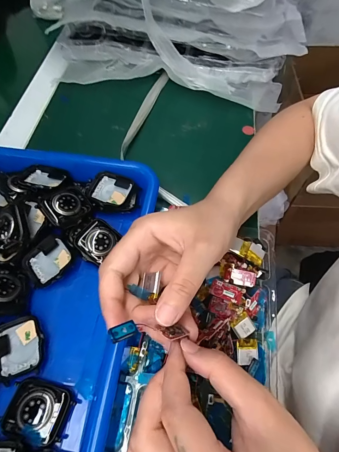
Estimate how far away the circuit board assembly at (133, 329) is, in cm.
16.1
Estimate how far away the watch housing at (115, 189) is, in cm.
28.4
